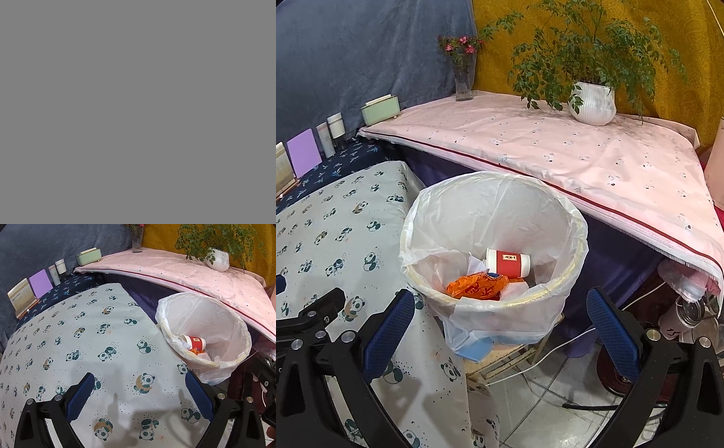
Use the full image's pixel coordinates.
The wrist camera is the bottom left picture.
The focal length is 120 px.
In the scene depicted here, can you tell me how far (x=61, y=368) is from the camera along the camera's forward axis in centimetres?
20.6

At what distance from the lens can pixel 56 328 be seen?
0.991 ft

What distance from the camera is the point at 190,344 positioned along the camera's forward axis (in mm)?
370

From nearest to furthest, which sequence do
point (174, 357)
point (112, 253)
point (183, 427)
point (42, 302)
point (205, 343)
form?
point (183, 427) < point (174, 357) < point (205, 343) < point (42, 302) < point (112, 253)

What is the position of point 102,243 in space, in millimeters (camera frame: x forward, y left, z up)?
(823, 340, 885)

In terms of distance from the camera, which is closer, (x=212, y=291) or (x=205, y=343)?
(x=212, y=291)

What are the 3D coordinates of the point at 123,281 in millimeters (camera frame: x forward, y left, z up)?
(726, 94, 366)

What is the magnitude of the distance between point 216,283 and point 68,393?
1.793 ft

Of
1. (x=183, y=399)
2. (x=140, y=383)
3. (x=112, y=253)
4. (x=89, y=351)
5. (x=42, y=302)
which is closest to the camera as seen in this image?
(x=183, y=399)

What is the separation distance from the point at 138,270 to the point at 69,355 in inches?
16.56

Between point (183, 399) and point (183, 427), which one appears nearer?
point (183, 427)

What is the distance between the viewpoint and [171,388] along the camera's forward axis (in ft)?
0.540

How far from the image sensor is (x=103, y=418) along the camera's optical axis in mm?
142

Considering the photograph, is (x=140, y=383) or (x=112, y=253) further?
(x=112, y=253)

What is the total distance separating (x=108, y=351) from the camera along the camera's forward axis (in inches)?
8.92

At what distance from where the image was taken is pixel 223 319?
0.978 ft

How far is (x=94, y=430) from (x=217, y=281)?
0.614 meters

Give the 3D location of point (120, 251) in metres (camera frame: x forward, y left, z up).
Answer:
(1.006, 0.191, 0.903)

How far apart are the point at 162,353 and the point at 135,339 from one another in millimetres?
63

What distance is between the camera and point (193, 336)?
0.425 m

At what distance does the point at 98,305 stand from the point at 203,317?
0.354 meters

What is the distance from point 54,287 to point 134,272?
2.443ft

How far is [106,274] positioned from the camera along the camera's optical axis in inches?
29.33
